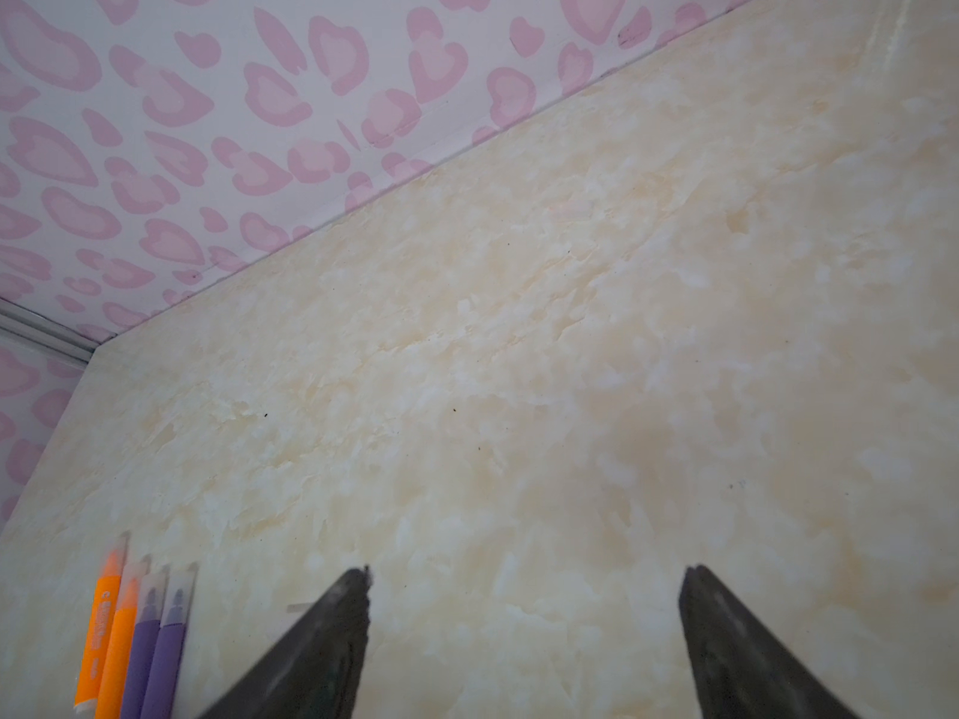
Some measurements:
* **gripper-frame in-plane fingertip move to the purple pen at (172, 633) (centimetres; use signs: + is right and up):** [-26.8, -22.2]
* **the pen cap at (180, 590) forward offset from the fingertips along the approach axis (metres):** 0.151
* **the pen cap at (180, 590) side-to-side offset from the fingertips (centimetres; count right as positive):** -28.2
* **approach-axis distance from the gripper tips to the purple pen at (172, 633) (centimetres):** 12.3
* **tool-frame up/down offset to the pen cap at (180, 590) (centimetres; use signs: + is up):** -21.6
